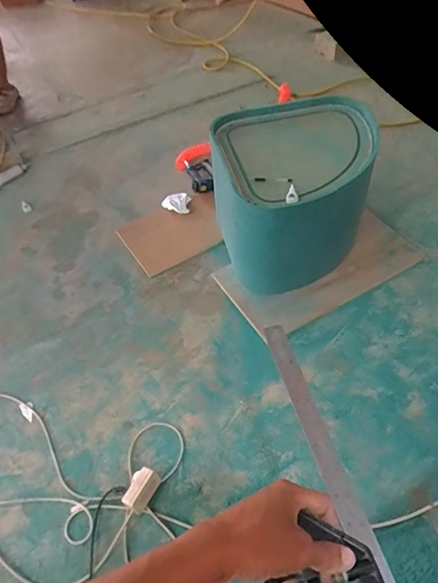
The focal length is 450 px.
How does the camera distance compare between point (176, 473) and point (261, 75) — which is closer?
point (176, 473)

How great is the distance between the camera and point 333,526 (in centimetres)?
41.1

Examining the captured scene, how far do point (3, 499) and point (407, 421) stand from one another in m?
1.16

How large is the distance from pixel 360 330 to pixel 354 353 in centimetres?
9.8

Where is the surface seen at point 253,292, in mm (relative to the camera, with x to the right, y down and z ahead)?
(121, 4, 1558)

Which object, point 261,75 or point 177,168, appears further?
point 261,75

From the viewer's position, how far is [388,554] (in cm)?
109.1

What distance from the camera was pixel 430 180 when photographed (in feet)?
6.42

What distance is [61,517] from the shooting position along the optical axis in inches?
46.93

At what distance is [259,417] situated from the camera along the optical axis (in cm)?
134.8

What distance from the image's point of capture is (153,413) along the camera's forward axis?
4.510ft

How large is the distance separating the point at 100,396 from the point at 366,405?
2.706 ft

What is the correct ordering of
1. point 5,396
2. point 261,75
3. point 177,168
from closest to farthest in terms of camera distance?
point 5,396 < point 177,168 < point 261,75

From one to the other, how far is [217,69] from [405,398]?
6.896 ft

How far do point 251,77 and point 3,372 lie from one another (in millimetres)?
2030

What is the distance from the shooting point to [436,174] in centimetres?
197.7

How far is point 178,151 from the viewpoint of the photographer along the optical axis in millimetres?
2094

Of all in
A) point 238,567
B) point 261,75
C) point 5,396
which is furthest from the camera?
point 261,75

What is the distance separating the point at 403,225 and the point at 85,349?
1.30m

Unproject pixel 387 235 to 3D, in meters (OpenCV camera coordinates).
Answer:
(0.640, -0.212, 1.702)

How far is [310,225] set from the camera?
4.484 feet

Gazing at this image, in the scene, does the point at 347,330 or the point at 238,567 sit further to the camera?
the point at 347,330

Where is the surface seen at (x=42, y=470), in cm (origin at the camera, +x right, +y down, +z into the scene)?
(-50.1, 51.1, 127.2)
